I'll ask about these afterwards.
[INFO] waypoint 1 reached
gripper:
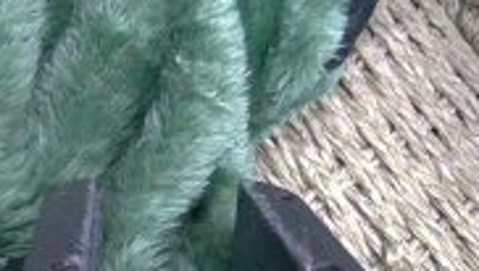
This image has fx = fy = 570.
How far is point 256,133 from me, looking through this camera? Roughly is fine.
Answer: Measured from the camera, point 256,133 is 0.16 meters away.
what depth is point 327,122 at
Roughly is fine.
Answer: The camera sees point 327,122 at a depth of 0.16 meters.
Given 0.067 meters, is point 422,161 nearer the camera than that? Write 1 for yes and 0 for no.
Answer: 0
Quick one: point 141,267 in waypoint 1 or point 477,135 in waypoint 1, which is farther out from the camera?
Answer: Comparing point 477,135 in waypoint 1 with point 141,267 in waypoint 1, the object at greater depth is point 477,135 in waypoint 1.
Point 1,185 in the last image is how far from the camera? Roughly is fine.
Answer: The depth at point 1,185 in the last image is 0.12 meters.
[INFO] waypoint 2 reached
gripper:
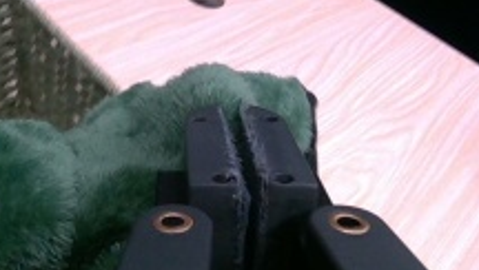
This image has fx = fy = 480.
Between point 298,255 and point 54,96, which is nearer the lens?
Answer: Between point 298,255 and point 54,96, the nearer to the camera turns out to be point 298,255.
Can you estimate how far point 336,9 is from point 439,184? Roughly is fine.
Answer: The real-world distance between point 439,184 and point 336,9 is approximately 0.29 meters.
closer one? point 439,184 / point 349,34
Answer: Of point 349,34 and point 439,184, the one nearer the lens is point 439,184.
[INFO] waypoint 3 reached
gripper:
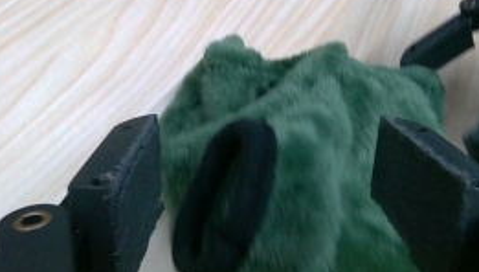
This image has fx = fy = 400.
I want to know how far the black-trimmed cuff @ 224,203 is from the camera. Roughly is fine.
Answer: The range from the camera to the black-trimmed cuff @ 224,203 is 0.15 meters.
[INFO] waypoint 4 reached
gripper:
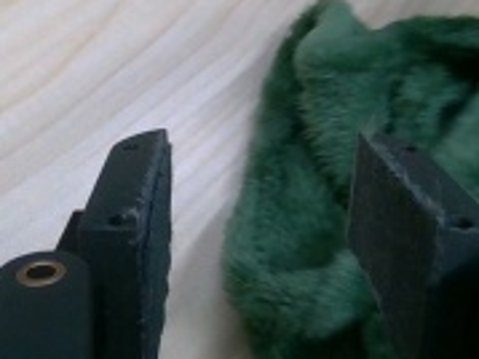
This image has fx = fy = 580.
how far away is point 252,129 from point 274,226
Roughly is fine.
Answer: Measured in 3D, the distance from point 274,226 to point 252,129 is 0.04 meters.
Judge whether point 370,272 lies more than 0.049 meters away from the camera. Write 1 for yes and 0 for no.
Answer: 1
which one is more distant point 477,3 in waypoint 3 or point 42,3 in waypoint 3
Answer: Of point 477,3 in waypoint 3 and point 42,3 in waypoint 3, the camera is farther from point 42,3 in waypoint 3.
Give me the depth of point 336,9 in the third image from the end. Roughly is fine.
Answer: The distance between the lens and point 336,9 in the third image from the end is 0.66 meters.
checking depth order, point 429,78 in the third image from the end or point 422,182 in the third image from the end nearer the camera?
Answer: Comparing point 429,78 in the third image from the end with point 422,182 in the third image from the end, the nearer to the camera is point 422,182 in the third image from the end.
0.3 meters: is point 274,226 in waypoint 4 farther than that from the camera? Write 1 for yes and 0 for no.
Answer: 0
